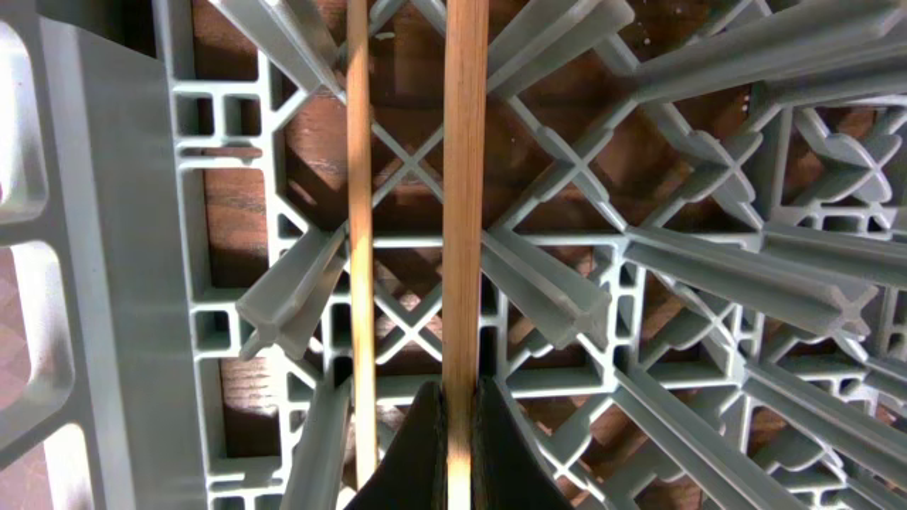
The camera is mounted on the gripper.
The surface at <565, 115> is zero centimetres above the work surface.
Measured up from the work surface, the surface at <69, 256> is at six centimetres.
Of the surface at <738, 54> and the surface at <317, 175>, the surface at <317, 175> is lower.
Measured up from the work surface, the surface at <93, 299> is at five centimetres.
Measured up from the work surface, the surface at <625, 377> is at two centimetres.
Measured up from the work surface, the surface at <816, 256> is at three centimetres.
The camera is sixteen centimetres above the work surface.
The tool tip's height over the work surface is eight centimetres.
